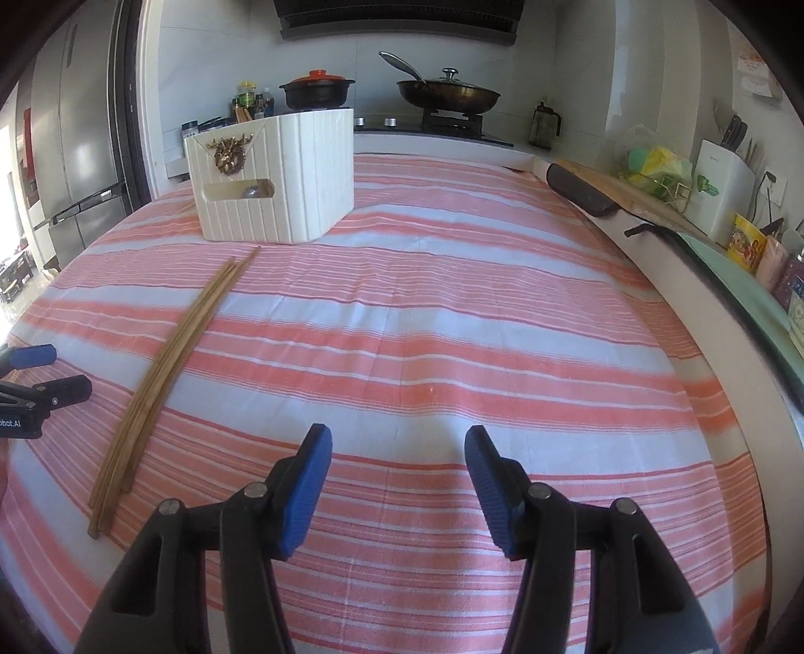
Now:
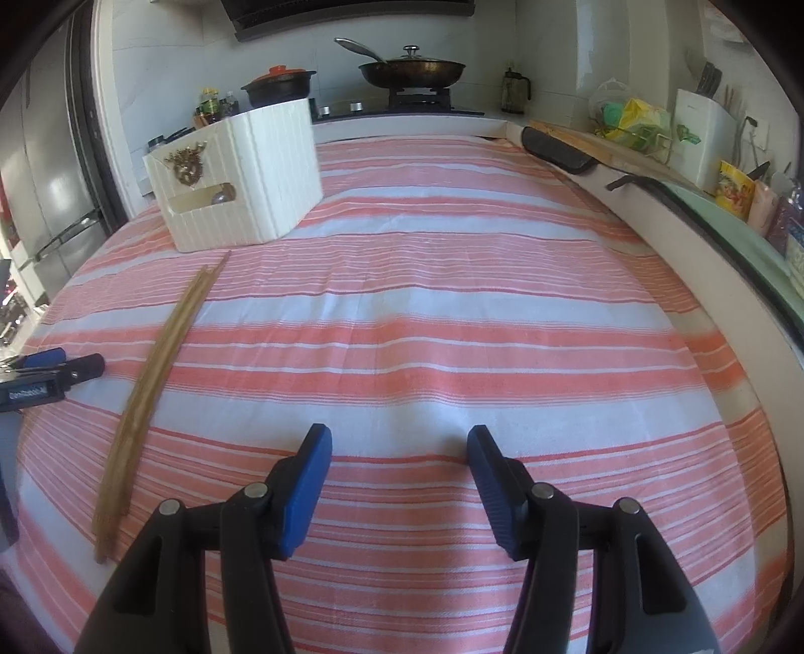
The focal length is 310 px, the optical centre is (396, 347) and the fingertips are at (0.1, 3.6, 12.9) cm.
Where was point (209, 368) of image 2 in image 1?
[233, 358]
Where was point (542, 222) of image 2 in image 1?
[562, 260]
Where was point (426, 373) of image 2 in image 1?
[449, 389]
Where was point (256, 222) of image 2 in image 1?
[289, 222]
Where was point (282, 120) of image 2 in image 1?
[329, 127]
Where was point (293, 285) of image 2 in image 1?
[323, 290]
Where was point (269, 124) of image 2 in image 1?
[316, 128]
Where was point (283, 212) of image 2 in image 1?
[317, 217]
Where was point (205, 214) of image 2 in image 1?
[239, 206]
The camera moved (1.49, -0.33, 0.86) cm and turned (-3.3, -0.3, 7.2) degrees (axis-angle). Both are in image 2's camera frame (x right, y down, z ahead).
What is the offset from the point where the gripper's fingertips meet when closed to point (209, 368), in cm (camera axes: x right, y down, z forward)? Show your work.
Same point in image 1: (233, 358)
Lens distortion: too large to triangulate
Estimated depth ≈ 15.8 cm
Right of the camera ≈ -11.0 cm
Down from the camera ≈ 1.2 cm
Offset = (right, down, depth) − fingertips = (-11.0, 1.2, 15.8) − (0.1, 3.6, 12.9) = (-11.1, -2.4, 2.9) cm
Between the fingers? no
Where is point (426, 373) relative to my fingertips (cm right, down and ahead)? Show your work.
Same point in image 1: (449, 389)
Lens distortion: small
With the camera's turn undone = (449, 389) rotated by (3.3, 0.3, -7.2) degrees = (454, 364)
Shift in x = 454 − 426 = 28 px
Pixels from centre = 454 − 396 = 58 px
Depth = (focal length × move right − pixels from centre × move ahead) ÷ shift = (310 × 1.49 − 58 × 0.86) ÷ 28 = (461.9 − 49.88) ÷ 28 = 412.02 ÷ 28 = 14.7 cm
Right of the camera = (x − centre x) × depth ÷ focal length = (426 − 396) × 14.7 ÷ 310 = 1.4 cm
Down from the camera = (y − centre y) × depth ÷ focal length = (373 − 347) × 14.7 ÷ 310 = 1.2 cm
Offset = (right, down, depth) − fingertips = (1.4, 1.2, 14.7) − (0.1, 3.6, 12.9) = (1.3, -2.4, 1.8) cm
Between the fingers? no
